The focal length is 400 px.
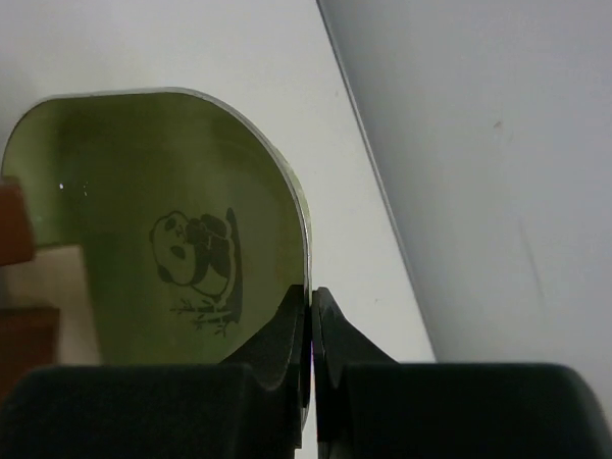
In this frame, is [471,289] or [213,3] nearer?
[213,3]

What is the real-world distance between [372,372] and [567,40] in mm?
485

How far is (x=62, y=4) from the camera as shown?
0.22 meters

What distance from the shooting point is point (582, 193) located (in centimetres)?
45.6

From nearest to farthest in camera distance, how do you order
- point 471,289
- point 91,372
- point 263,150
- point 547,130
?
1. point 91,372
2. point 263,150
3. point 547,130
4. point 471,289

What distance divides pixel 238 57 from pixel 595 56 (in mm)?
348

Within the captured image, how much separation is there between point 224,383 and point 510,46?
0.49 metres

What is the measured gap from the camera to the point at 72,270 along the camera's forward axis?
16.4 cm

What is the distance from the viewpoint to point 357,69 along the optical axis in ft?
1.68

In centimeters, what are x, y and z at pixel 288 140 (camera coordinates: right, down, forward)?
(-1.6, -8.1, 36.7)

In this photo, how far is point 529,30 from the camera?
1.327 ft

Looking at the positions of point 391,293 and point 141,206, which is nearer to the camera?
point 141,206

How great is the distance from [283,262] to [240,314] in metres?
0.03

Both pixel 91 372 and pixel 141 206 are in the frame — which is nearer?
pixel 91 372

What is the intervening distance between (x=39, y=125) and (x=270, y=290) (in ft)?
0.38

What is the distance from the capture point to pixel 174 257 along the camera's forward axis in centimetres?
17.6

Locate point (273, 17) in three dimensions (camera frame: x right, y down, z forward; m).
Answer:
(-0.029, -0.193, 0.368)

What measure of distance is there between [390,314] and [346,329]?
41.8 cm

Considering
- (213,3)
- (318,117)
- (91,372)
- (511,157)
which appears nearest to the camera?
(91,372)

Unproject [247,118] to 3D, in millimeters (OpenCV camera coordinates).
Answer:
(-47, -88, 323)

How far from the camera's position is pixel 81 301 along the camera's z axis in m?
0.17

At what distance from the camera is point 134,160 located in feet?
0.57

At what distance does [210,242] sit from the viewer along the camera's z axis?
0.561ft
